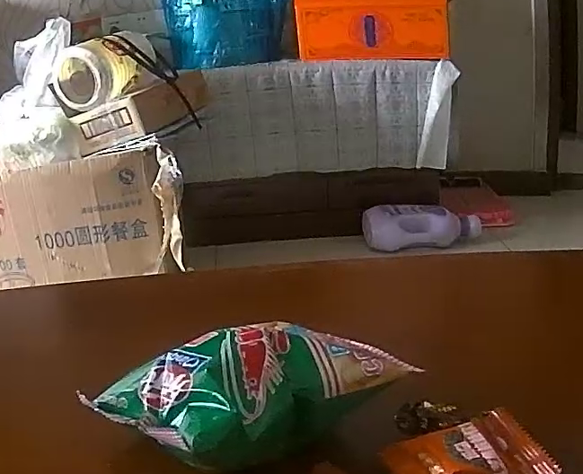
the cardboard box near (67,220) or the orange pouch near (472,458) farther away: cardboard box
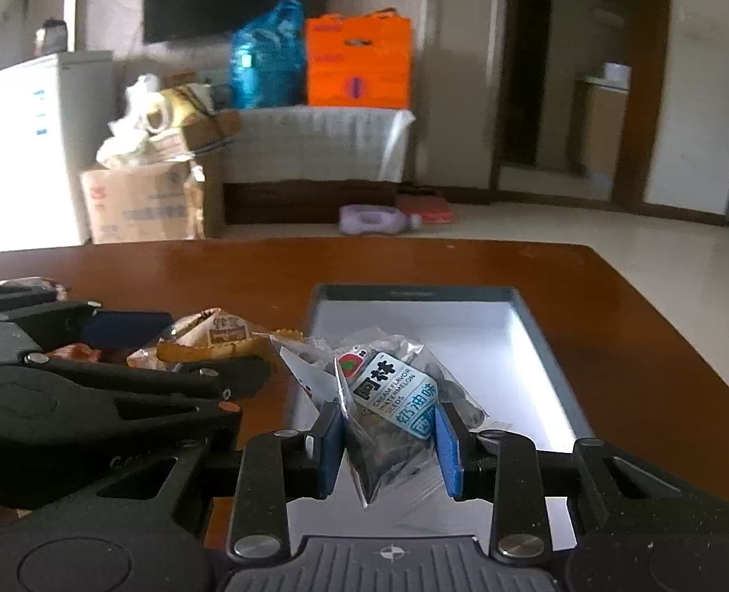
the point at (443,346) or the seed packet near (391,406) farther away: point at (443,346)
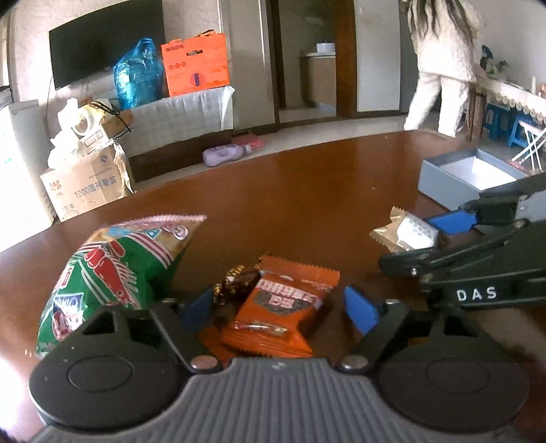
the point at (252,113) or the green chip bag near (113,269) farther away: point at (252,113)
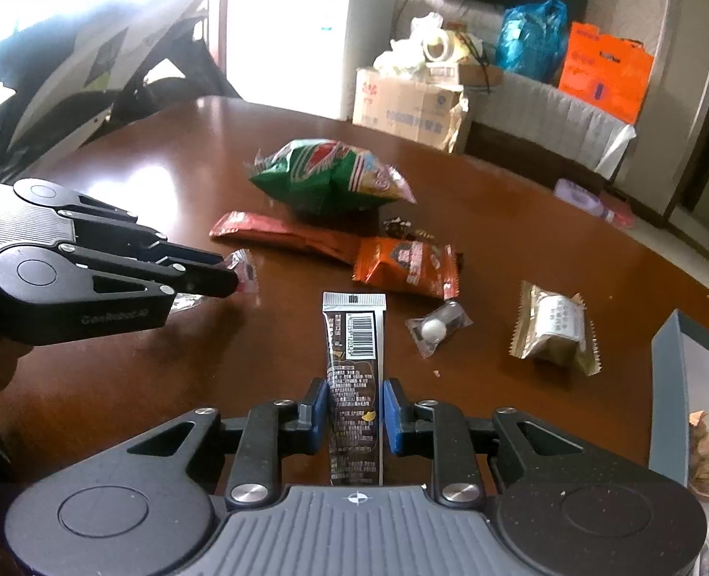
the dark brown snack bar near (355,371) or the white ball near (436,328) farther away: white ball
